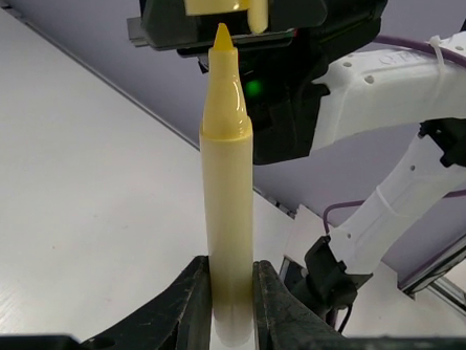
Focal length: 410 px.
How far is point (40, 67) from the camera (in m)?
0.70
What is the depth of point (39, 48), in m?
0.74
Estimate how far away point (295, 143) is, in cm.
30.2
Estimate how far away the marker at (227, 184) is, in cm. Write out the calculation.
Physical size ≈ 1.3 cm
Endpoints: (204, 185), (251, 184)
Size in the image = √((251 - 204)² + (185 - 184)²) = 47 px
Depth = focal length × physical size / size in the image = 410 × 1.3 / 47 = 11.3 cm
